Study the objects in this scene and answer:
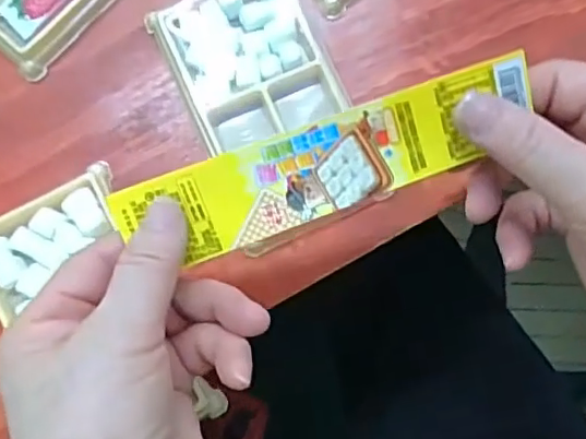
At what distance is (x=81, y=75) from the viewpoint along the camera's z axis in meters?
0.34

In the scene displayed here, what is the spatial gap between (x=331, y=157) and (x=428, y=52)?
12.3 cm

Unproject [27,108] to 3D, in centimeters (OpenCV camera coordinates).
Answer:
(-13.8, -5.8, 33.8)

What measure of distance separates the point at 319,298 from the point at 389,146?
0.28m

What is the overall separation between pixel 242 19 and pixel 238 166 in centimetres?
11.7

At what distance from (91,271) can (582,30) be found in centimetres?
27.8

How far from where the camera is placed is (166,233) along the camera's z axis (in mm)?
237

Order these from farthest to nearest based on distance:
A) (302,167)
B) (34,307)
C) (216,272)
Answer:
1. (216,272)
2. (302,167)
3. (34,307)

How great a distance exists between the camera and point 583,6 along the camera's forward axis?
1.118 ft

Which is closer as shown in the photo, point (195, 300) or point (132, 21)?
point (195, 300)

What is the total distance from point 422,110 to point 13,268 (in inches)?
8.20

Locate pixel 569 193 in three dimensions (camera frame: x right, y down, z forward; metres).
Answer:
(0.099, -0.009, 0.224)

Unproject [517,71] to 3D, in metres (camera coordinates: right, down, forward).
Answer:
(0.087, -0.057, 0.241)

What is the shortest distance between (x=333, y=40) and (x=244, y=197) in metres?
0.12

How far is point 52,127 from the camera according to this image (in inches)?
13.26

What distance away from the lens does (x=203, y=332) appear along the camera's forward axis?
25.5 centimetres

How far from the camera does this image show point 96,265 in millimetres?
243

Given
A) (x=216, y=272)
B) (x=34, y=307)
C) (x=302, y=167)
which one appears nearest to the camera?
(x=34, y=307)

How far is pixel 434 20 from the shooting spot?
33.9cm

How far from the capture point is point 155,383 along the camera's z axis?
0.688 feet

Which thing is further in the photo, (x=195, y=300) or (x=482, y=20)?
(x=482, y=20)

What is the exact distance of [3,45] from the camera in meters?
0.33

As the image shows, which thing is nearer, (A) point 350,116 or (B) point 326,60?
(A) point 350,116
